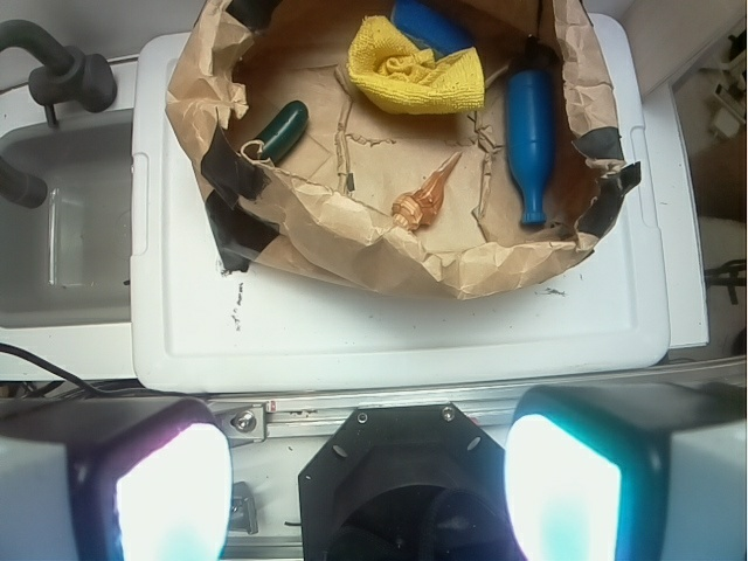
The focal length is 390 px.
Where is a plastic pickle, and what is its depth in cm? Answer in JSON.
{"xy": [281, 130], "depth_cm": 28.0}
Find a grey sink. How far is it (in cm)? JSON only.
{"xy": [57, 222], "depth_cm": 31.5}
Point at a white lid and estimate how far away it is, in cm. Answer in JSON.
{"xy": [399, 334], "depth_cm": 28.5}
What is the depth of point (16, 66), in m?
0.317
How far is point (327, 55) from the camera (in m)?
0.297
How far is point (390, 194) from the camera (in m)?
0.294
